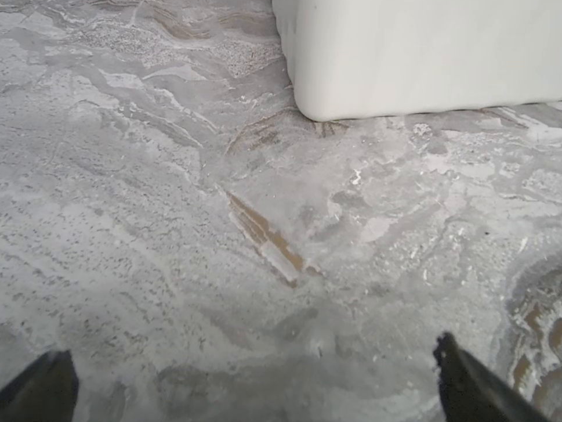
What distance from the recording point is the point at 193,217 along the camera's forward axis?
0.586ft

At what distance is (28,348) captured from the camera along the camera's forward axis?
14.9 cm

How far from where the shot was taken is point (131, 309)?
0.158 m

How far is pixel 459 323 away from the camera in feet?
0.530

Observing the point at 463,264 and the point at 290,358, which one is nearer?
the point at 290,358

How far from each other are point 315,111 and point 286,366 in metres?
0.110

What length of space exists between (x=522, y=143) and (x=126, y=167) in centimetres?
20.4

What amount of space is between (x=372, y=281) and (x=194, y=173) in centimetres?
9.4

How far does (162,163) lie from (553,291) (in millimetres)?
178

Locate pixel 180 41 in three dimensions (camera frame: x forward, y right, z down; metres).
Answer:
(0.241, -0.067, -0.105)

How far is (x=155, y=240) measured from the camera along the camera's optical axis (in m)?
0.172

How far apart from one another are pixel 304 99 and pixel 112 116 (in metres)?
0.107

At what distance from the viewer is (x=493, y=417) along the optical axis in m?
0.086

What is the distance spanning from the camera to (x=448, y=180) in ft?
0.635

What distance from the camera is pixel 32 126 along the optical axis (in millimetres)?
202

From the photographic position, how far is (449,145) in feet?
0.669

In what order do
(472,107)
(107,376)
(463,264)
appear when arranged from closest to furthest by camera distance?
(107,376) → (463,264) → (472,107)

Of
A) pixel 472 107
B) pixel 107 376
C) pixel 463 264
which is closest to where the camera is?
pixel 107 376

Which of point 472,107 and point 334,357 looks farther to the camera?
point 472,107

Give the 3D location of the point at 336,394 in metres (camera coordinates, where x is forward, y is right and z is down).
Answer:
(0.148, 0.019, 0.058)

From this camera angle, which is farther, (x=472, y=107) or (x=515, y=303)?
(x=472, y=107)

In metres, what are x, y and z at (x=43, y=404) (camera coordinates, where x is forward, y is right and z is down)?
(0.086, -0.051, 0.038)

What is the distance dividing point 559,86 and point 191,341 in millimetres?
208
